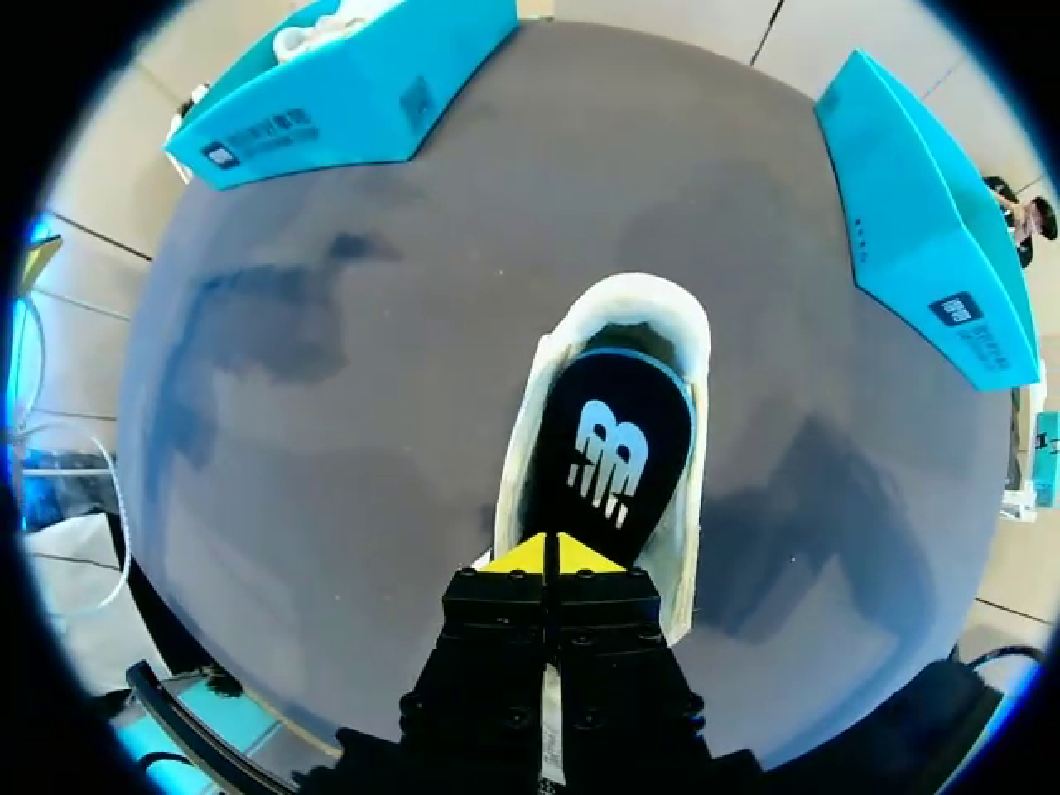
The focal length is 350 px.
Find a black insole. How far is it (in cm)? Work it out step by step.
Location: (613, 446)
Endpoints: (539, 433), (679, 473)
Size in pixels = √((679 − 539)² + (473 − 433)²) = 146 px
True size ≈ 5.3 cm
Distance from the camera = focal length × true size / size in pixels = 350 × 5.3 / 146 = 12.7 cm
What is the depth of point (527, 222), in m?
0.220
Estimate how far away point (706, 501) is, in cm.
20.7
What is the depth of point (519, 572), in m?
0.086
